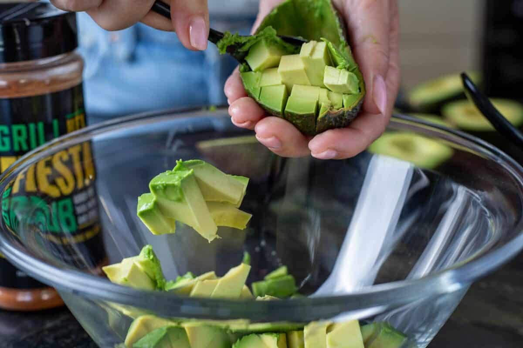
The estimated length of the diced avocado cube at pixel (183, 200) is 3.7 centimetres.
